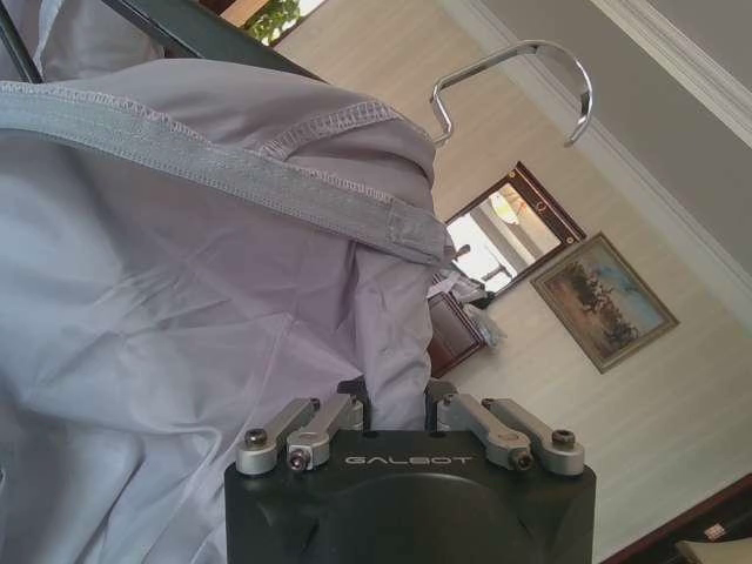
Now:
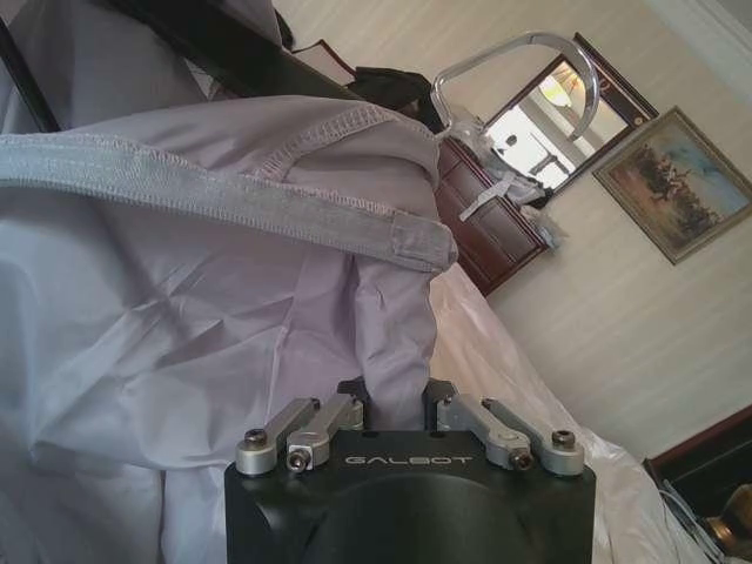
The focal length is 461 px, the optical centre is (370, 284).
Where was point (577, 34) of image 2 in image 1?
[519, 163]
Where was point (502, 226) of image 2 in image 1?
[445, 320]
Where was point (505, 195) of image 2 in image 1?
[450, 292]
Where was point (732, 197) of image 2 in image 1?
[650, 315]
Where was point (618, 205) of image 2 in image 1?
[552, 312]
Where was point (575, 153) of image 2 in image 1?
[515, 262]
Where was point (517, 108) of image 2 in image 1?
[470, 217]
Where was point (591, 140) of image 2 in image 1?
[530, 252]
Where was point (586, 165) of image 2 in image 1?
[525, 274]
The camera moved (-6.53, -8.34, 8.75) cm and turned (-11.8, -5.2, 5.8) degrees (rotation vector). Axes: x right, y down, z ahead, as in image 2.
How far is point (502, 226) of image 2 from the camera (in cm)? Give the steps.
Same point in image 1: (445, 320)
Lens distortion: small
With the camera's turn undone = (445, 320) rotated by (11.8, 5.2, -5.8) degrees = (488, 214)
Parallax in x = 488 - 502 = -14 px
Pixels from centre = 488 - 370 = 118 px
Depth = (focal length × move right - pixels from centre × move ahead) / parallax = (461 × (-6.53) - 118 × 8.75) / (-14) = (-3010.33 - 1032.5) / (-14) = -4042.83 / (-14) = 288.8 cm
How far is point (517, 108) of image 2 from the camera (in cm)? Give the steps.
Same point in image 1: (470, 217)
Lens distortion: small
With the camera's turn undone = (470, 217) rotated by (11.8, 5.2, -5.8) degrees = (509, 100)
Parallax in x = 509 - 517 = -8 px, too small to triangulate
Estimated depth ≈ 319.0 cm
